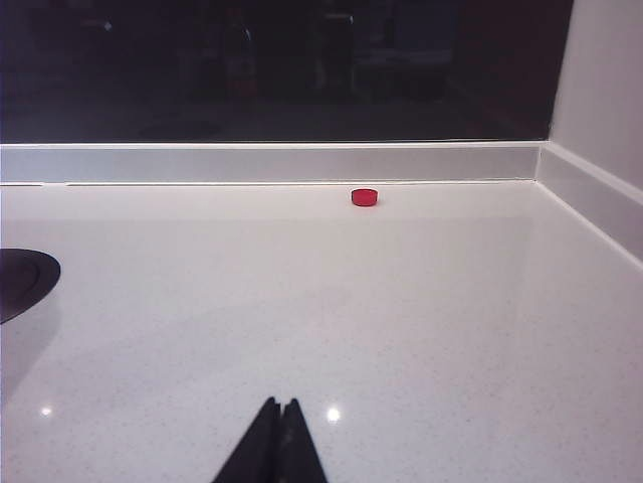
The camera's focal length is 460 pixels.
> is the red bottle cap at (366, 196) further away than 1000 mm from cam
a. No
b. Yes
a
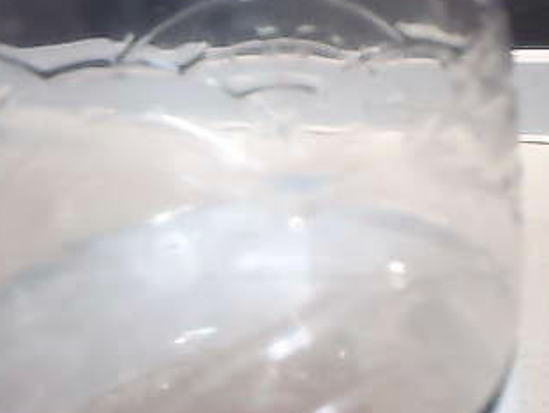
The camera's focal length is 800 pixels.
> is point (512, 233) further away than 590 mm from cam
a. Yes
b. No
b
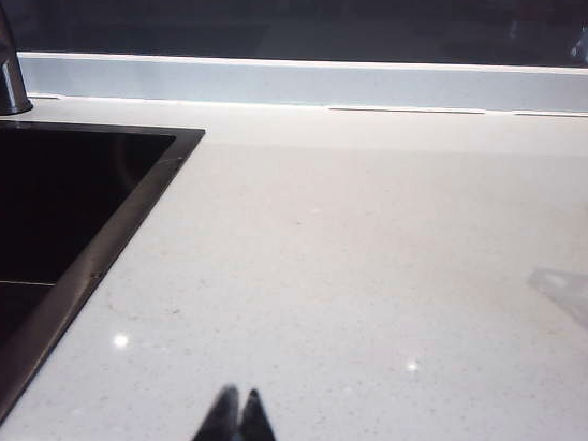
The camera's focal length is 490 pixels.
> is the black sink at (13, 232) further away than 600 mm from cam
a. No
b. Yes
a
